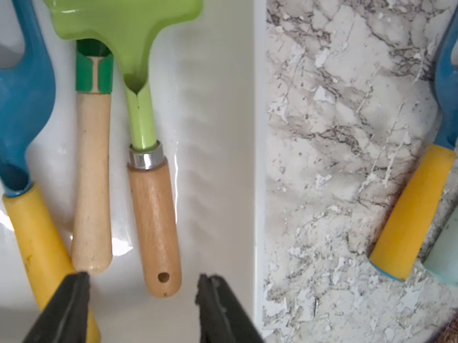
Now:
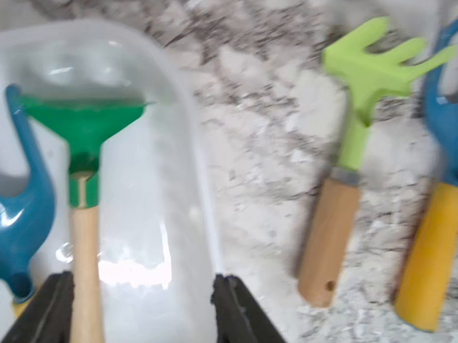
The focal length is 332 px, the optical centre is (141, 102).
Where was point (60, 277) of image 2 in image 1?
on the gripper
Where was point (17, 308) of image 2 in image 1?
[9, 207]
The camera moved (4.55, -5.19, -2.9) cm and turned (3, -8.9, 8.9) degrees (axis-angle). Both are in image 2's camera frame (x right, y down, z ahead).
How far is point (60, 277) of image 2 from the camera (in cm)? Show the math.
Match in image 1: it moves with the camera, so can't triangulate
Depth ≈ 9.1 cm
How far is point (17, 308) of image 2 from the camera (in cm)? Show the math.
Match in image 1: (9, 207)
Lens distortion: small, but non-square pixels can throw off triangulation
Depth ≈ 20.7 cm
